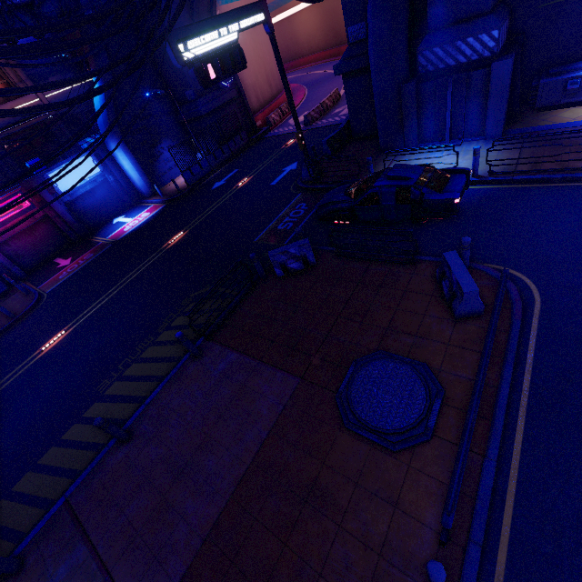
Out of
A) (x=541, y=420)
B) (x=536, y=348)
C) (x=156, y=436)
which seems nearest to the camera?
(x=541, y=420)

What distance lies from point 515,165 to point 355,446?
37.2 feet

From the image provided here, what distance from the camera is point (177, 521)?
5793 millimetres

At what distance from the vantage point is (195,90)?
897 inches

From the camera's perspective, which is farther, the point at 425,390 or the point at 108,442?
the point at 108,442

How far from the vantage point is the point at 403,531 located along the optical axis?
4.61m

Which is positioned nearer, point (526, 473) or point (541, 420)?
point (526, 473)

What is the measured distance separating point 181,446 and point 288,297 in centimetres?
501

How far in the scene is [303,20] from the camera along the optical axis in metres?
51.5

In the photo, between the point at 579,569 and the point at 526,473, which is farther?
the point at 526,473

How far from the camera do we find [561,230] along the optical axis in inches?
317

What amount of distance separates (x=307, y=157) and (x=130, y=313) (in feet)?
37.4

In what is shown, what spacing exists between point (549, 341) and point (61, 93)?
34.8 meters

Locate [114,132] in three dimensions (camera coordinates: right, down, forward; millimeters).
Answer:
(-12907, -11579, 21234)

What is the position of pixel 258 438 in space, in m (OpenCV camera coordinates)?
(-0.72, 3.28, 6.46)

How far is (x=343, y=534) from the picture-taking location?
15.8 feet

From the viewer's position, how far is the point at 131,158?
2244 cm

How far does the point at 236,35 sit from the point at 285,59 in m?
61.1

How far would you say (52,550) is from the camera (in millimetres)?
6195

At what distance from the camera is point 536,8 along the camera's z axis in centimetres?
1188

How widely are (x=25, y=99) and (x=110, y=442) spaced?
28.5 metres

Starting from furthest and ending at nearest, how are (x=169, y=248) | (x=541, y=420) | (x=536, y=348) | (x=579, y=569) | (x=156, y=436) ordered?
1. (x=169, y=248)
2. (x=156, y=436)
3. (x=536, y=348)
4. (x=541, y=420)
5. (x=579, y=569)

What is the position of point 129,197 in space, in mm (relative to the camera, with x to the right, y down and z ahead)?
(-13859, -8003, 24984)
